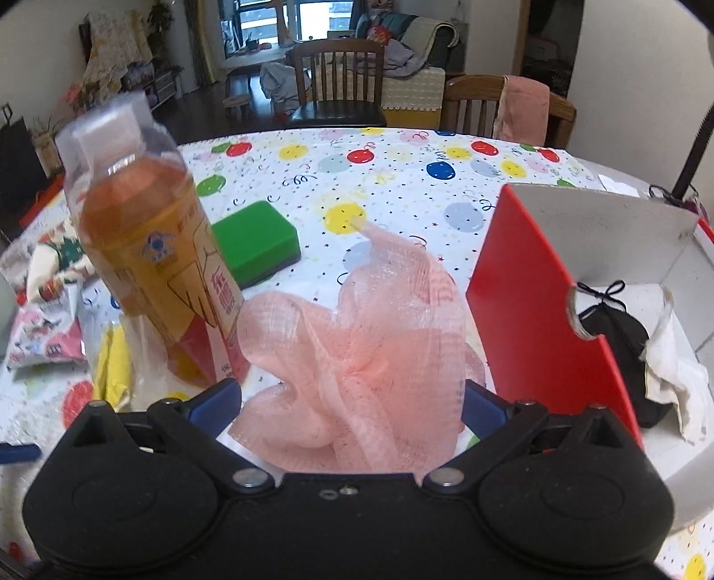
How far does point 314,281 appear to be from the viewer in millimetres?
278

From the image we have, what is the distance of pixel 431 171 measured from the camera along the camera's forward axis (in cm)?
39.2

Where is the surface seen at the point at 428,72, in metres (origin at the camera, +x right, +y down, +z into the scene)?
(0.416, -1.236, 1.427)

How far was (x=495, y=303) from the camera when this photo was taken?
0.696 feet

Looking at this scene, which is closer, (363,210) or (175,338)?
(175,338)

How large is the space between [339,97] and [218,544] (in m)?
1.87

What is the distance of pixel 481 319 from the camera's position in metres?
0.24

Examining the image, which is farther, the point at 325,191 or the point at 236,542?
the point at 325,191

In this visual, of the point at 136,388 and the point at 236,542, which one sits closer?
the point at 236,542

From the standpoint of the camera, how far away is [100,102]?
2.08 metres

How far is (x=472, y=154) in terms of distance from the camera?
428mm

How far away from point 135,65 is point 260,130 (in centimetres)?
220.4

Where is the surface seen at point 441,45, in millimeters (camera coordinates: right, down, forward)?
(515, -1455, 1401)

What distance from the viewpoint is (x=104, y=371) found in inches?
7.41

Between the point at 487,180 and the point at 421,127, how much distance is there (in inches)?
61.60

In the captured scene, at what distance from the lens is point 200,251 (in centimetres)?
14.7

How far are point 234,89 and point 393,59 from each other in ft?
7.19

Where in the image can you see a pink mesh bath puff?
(357, 352)

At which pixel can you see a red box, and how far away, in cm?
[535,304], 16.2 cm
